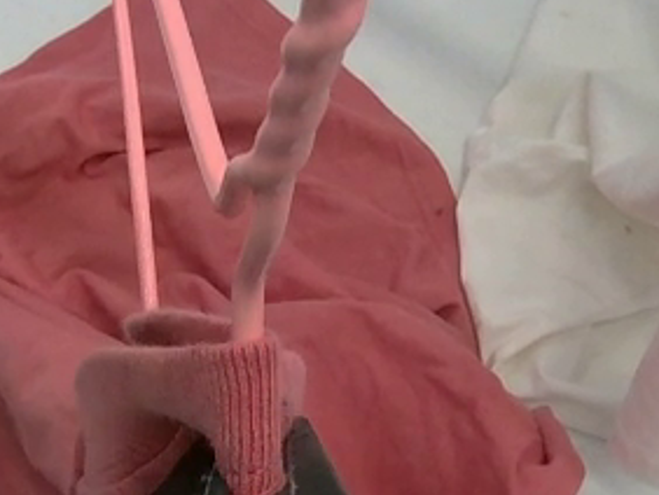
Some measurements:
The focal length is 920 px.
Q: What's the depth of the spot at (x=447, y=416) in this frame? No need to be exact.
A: 39 centimeters
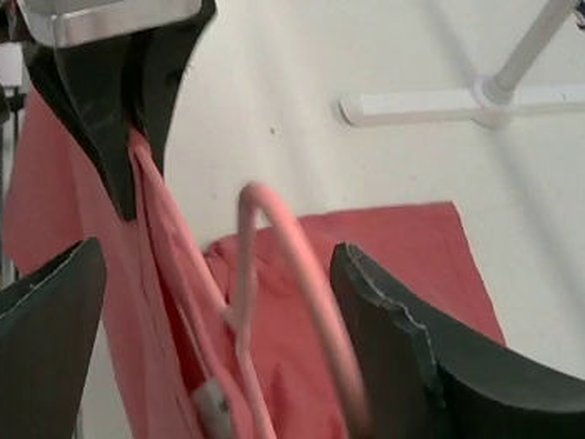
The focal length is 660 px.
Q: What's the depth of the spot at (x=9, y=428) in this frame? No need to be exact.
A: 9 centimeters
